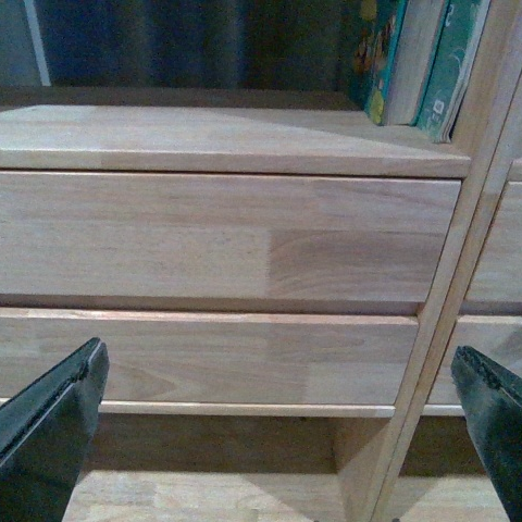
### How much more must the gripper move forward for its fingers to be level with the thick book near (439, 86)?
about 14.0 inches

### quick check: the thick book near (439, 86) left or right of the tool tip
right

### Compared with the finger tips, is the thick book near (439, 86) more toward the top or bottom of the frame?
top

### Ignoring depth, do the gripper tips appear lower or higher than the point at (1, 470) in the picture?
higher

